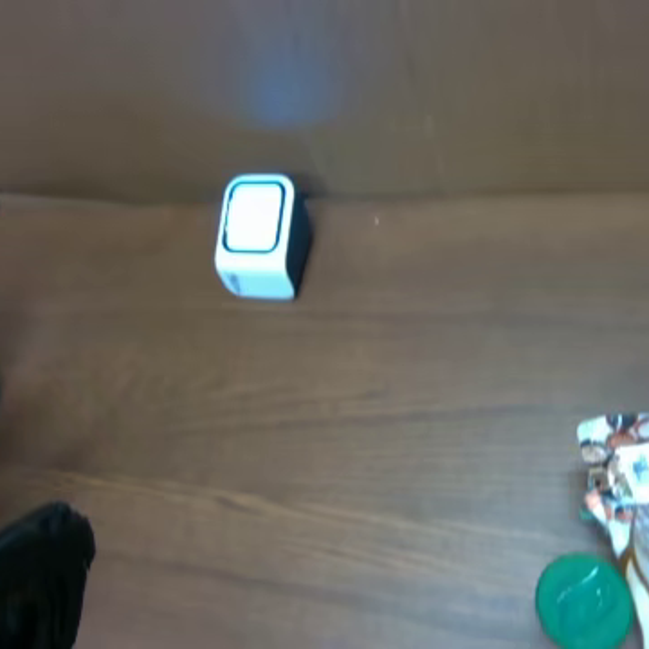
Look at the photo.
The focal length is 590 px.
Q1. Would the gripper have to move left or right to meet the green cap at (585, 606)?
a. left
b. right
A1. b

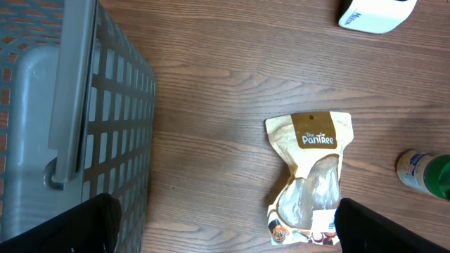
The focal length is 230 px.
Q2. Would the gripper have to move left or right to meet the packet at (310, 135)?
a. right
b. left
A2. a

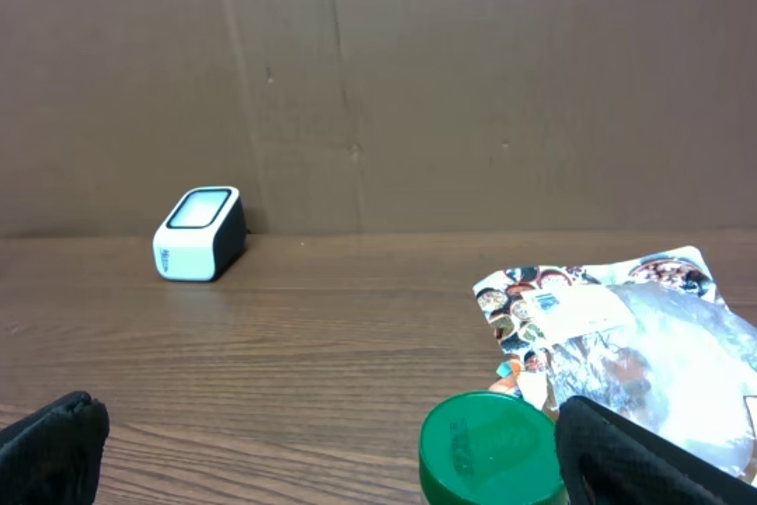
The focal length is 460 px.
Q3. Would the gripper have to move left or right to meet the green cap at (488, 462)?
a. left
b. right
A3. b

